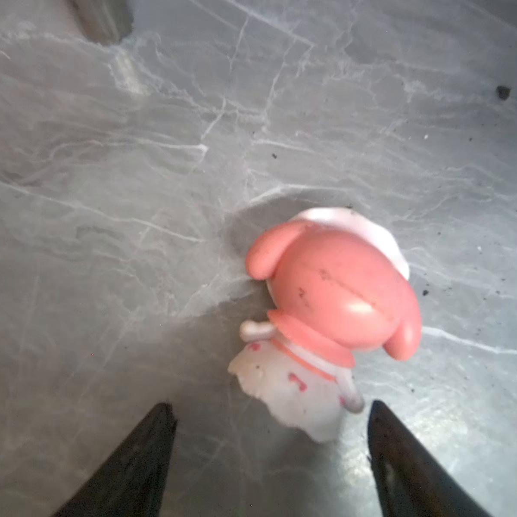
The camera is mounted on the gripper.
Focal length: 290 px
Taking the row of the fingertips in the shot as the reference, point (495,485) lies below it.
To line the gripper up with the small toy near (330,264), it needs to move 0.02 m right.
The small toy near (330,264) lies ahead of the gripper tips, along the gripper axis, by 0.01 m.
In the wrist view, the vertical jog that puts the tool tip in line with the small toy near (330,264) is 0.05 m up.
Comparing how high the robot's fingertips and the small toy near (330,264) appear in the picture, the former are lower.
